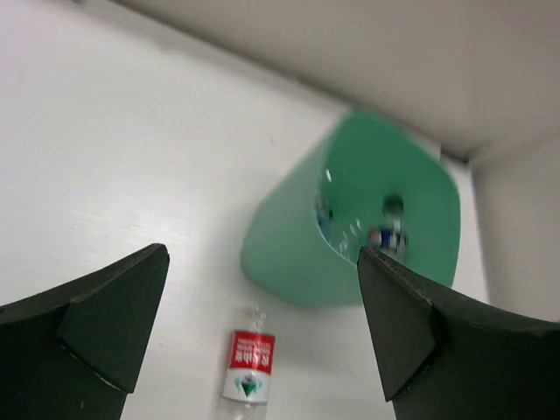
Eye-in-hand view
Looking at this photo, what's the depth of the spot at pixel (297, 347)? approx. 0.563 m
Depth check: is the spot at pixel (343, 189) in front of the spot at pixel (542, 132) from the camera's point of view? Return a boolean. true
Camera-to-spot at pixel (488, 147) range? approx. 0.921 m
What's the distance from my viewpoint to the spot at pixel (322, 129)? approx. 0.732 m
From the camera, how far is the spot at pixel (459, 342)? approx. 0.068 m
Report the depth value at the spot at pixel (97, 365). approx. 0.093 m
